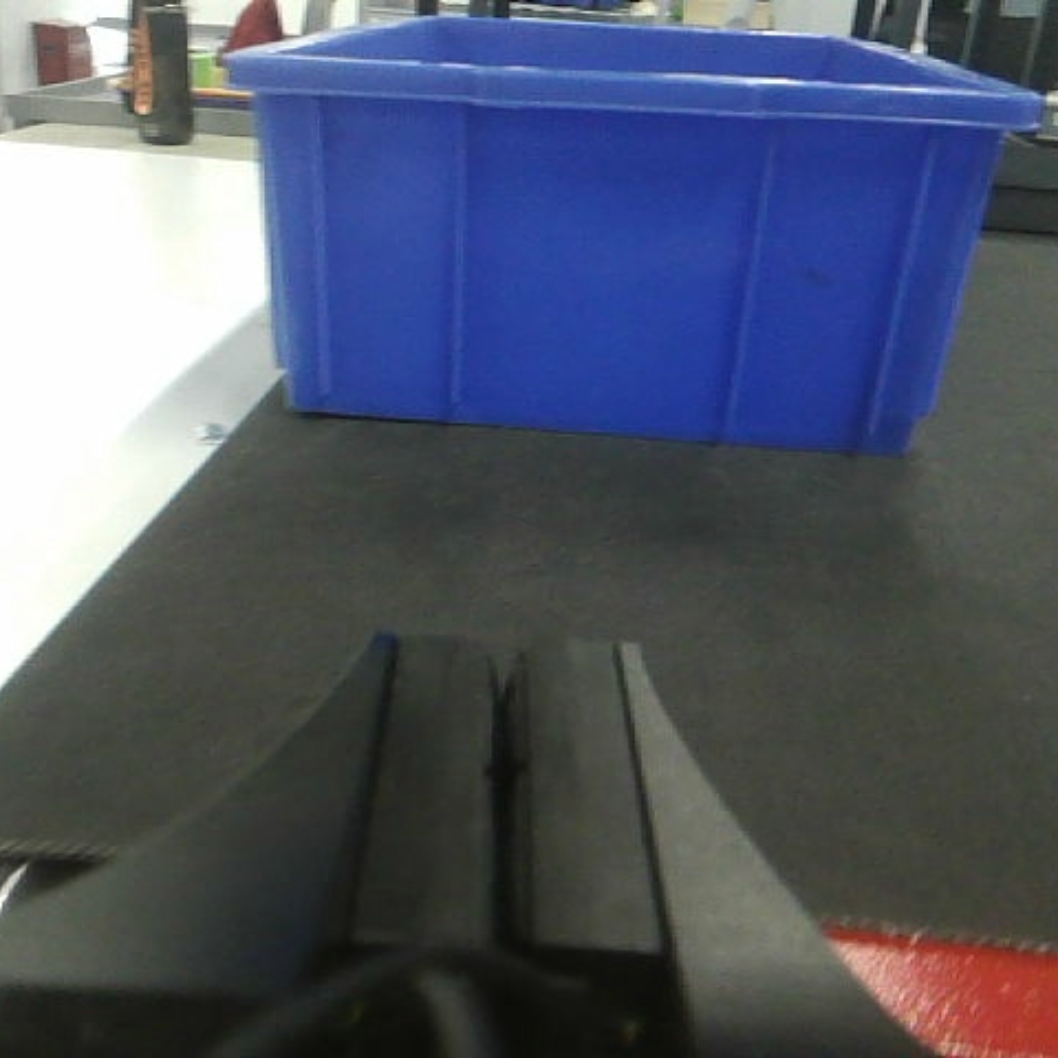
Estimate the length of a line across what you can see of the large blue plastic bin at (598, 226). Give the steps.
Actual size ≈ 32.0 cm
Endpoints: (268, 202), (971, 254)
Size in pixels = √((971 − 268)² + (254 − 202)²) = 705 px
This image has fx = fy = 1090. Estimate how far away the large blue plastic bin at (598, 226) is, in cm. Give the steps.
Depth = focal length × actual size / size in pixels = 1090 × 32.0 / 705 = 49.5 cm
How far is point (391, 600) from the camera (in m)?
0.40
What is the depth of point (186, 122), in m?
1.52
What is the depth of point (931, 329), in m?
0.50
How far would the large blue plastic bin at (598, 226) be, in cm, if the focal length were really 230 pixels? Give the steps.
Depth = focal length × actual size / size in pixels = 230 × 32.0 / 705 = 10.4 cm
